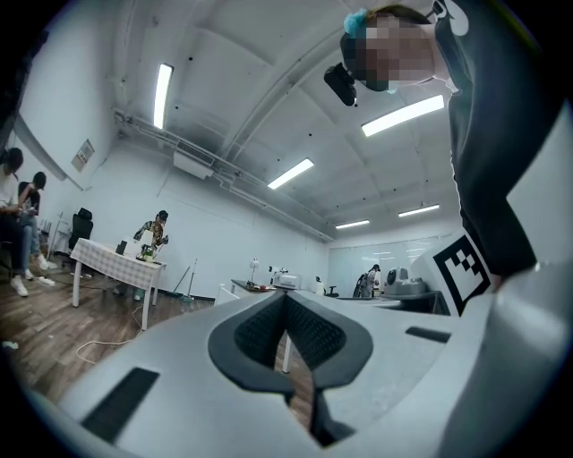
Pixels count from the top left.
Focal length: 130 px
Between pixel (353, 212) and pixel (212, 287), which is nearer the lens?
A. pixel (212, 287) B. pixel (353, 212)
A. pixel (212, 287)
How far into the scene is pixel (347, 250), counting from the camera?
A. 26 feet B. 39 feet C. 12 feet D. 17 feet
D. 17 feet
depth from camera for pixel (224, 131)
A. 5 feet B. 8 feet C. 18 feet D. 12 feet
B. 8 feet
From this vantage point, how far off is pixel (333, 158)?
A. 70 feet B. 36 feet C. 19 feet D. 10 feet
D. 10 feet
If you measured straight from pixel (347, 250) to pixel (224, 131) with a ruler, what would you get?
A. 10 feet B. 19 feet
B. 19 feet
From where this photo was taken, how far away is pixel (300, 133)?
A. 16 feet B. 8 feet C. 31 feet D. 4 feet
B. 8 feet
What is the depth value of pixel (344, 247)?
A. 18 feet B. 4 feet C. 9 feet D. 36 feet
A. 18 feet
